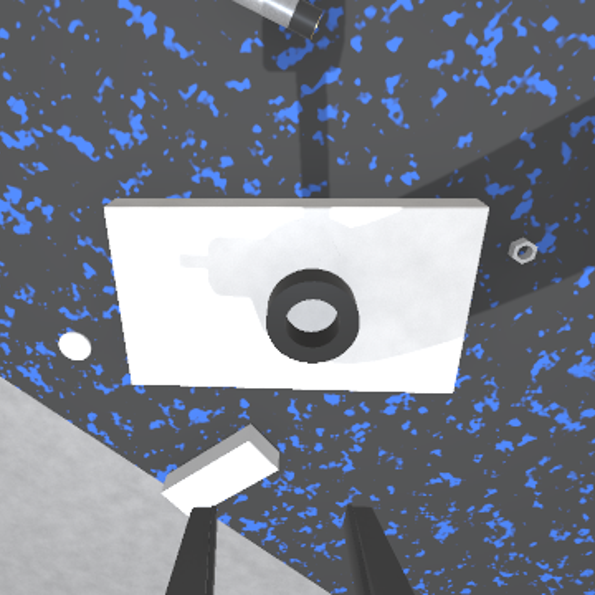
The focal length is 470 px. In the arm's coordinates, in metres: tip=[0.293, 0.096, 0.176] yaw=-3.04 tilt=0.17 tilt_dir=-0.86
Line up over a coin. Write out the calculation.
Coin: pixel (75, 346)
Spot straight below the gripper: (289, 243)
Error right in the picture ≈ -0.149 m
Error up in the picture ≈ -0.091 m
Picture right, in the arm's axes = (cos(yaw), sin(yaw)) = (cos(-3.04), sin(-3.04)) = (-0.995, -0.101)
Picture up, in the arm's axes = (-sin(yaw), cos(yaw)) = (0.101, -0.995)
Move = error right × picture right + error up × picture up = -0.149 × (-0.995, -0.101) + (-0.091) × (0.101, -0.995) = (0.139, 0.106) m
Goal = tip + move = (0.293, 0.096) + (0.139, 0.106) = (0.432, 0.202) m
Distance to move = √(0.139² + 0.106²) = 0.175 m
Lined up before the move (within 0.02 m)? 0.175 ≥ 0.02, so no
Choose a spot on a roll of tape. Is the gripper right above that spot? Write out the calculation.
Roll of tape: pixel (318, 339)
Spot straight below the gripper: (289, 243)
Error right in the picture ≈ 0.020 m
Error up in the picture ≈ -0.056 m
Picture right, in the arm's axes = (cos(yaw), sin(yaw)) = (cos(-3.04), sin(-3.04)) = (-0.995, -0.101)
Picture up, in the arm's axes = (-sin(yaw), cos(yaw)) = (0.101, -0.995)
Move = error right × picture right + error up × picture up = 0.020 × (-0.995, -0.101) + (-0.056) × (0.101, -0.995) = (-0.026, 0.054) m
Goal = tip + move = (0.293, 0.096) + (-0.026, 0.054) = (0.267, 0.150) m
Distance to move = √((-0.026)² + 0.054²) = 0.060 m
Lined up (within 0.02 m)? 0.060 ≥ 0.02, so no
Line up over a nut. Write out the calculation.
Nut: pixel (526, 255)
Spot straight below the gripper: (289, 243)
Error right in the picture ≈ 0.144 m
Error up in the picture ≈ -0.006 m
Picture right, in the arm's axes = (cos(yaw), sin(yaw)) = (cos(-3.04), sin(-3.04)) = (-0.995, -0.101)
Picture up, in the arm's axes = (-sin(yaw), cos(yaw)) = (0.101, -0.995)
Move = error right × picture right + error up × picture up = 0.144 × (-0.995, -0.101) + (-0.006) × (0.101, -0.995) = (-0.144, -0.009) m
Goal = tip + move = (0.293, 0.096) + (-0.144, -0.009) = (0.149, 0.087) m
Distance to move = √((-0.144)² + (-0.009)²) = 0.144 m
Lined up before the move (within 0.02 m)? 0.144 ≥ 0.02, so no
